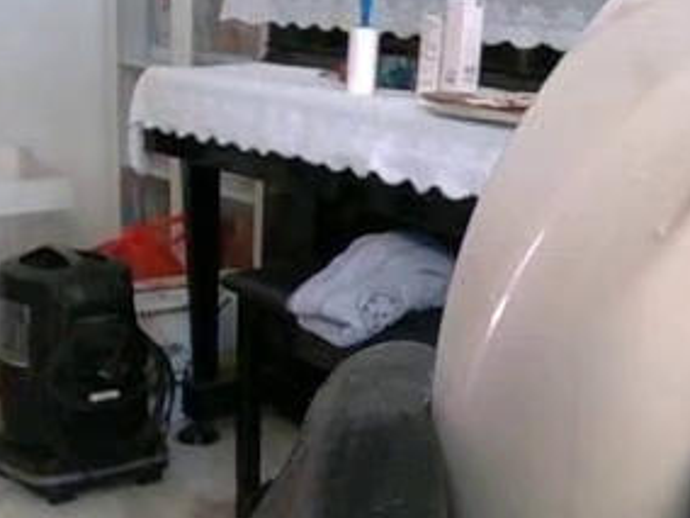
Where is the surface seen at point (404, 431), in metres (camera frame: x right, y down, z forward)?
(0.004, 0.013, 0.072)

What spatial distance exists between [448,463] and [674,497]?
0.017 m

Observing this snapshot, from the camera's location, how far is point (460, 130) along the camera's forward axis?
1287 millimetres

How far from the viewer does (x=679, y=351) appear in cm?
6.7

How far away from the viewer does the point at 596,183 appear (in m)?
0.065

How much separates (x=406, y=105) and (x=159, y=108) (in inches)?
21.12

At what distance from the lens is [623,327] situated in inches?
2.58

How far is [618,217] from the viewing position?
0.211 ft

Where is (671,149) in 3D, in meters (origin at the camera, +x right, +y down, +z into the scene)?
(0.021, -0.007, 0.064)

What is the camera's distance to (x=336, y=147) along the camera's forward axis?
1.442 metres

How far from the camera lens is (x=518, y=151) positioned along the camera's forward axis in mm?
73

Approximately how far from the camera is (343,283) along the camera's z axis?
134.4cm

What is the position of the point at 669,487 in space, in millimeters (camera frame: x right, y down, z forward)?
(24, 17, 70)

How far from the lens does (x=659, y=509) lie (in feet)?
0.229
